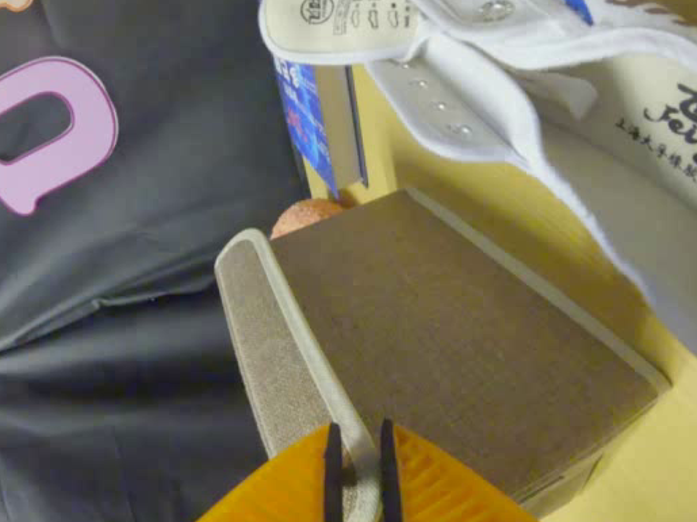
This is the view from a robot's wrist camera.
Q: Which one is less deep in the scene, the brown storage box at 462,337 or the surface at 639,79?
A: the surface at 639,79
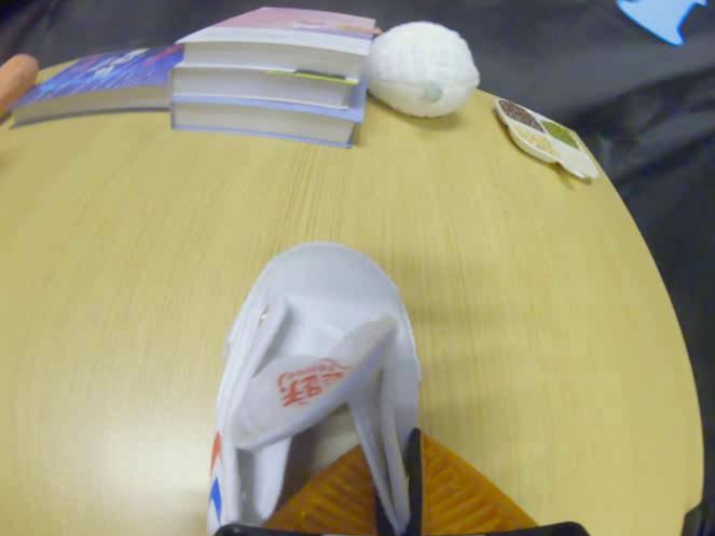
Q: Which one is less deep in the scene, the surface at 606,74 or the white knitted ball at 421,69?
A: the white knitted ball at 421,69
